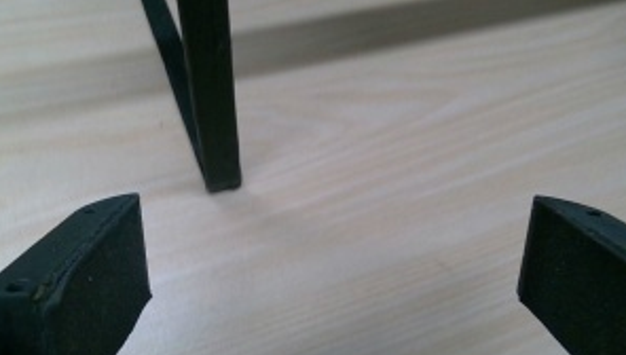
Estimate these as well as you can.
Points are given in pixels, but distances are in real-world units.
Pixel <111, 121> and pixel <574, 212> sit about 18.2 cm from each other.
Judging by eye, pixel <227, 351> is 13.6 cm from the camera.
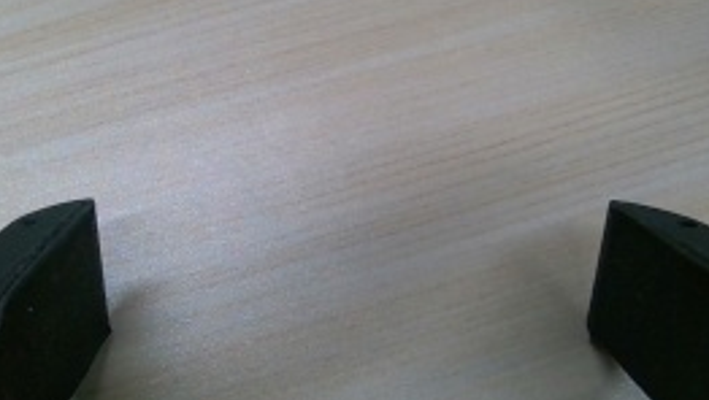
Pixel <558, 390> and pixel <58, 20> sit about 15.5 cm from each other.
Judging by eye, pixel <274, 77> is 15.5 cm from the camera.
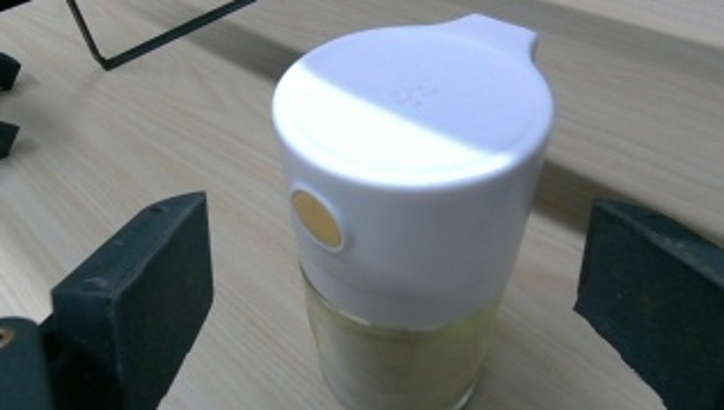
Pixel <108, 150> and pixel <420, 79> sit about 24.7 cm from each other.
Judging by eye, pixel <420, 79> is 11.6 cm from the camera.
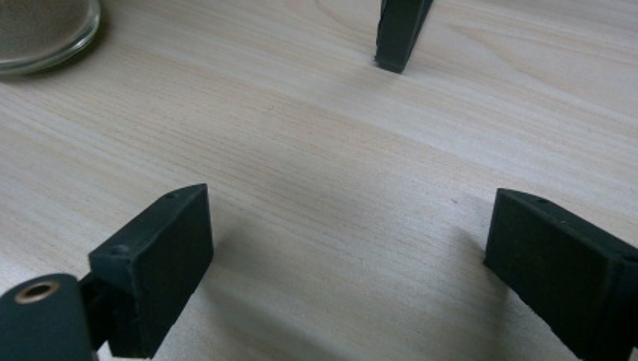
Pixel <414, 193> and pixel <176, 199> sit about 10.2 cm from each other.
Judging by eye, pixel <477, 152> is 16.0 cm from the camera.
